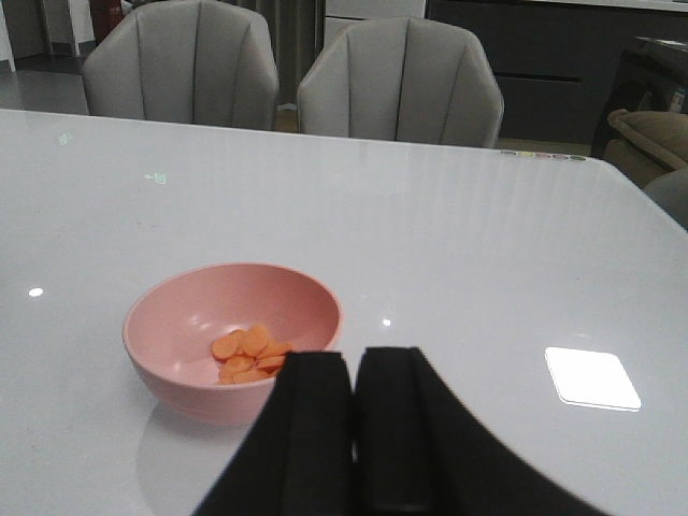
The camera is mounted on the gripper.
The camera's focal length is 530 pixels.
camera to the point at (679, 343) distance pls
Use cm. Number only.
43.4

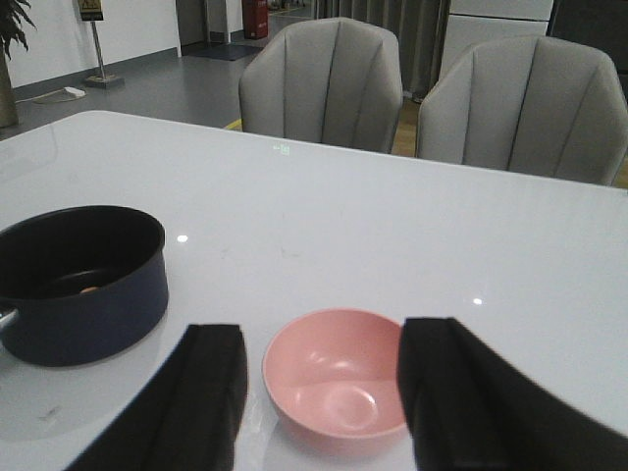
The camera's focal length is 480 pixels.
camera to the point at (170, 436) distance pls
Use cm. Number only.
7.6

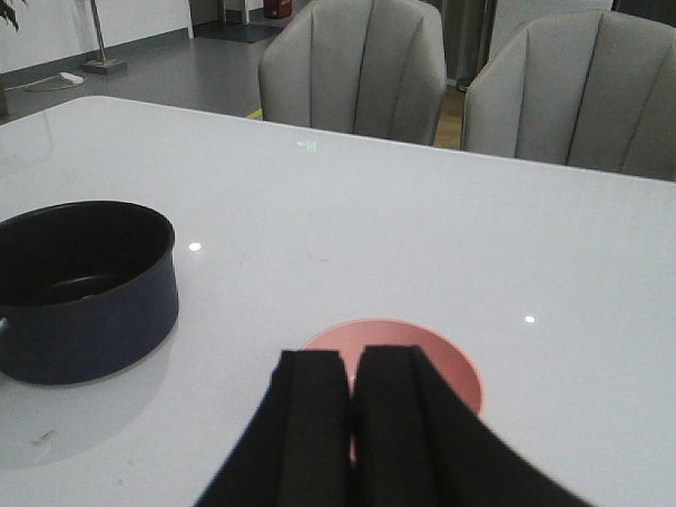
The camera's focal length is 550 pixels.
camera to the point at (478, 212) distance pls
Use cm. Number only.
71.1

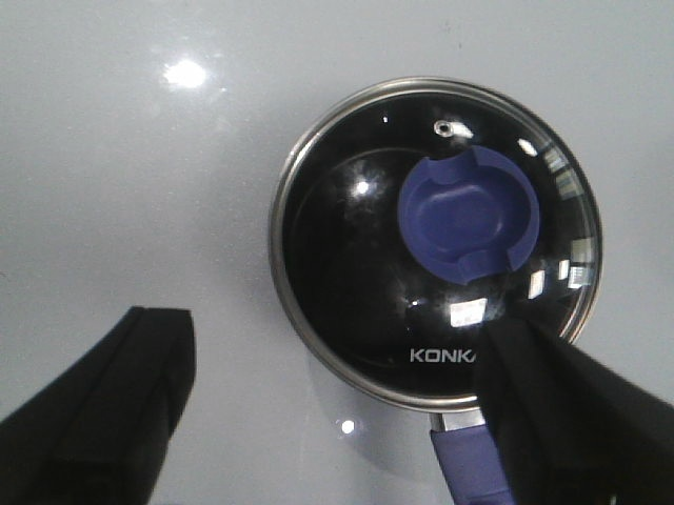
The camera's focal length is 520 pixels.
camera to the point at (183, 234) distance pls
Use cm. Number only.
34.3

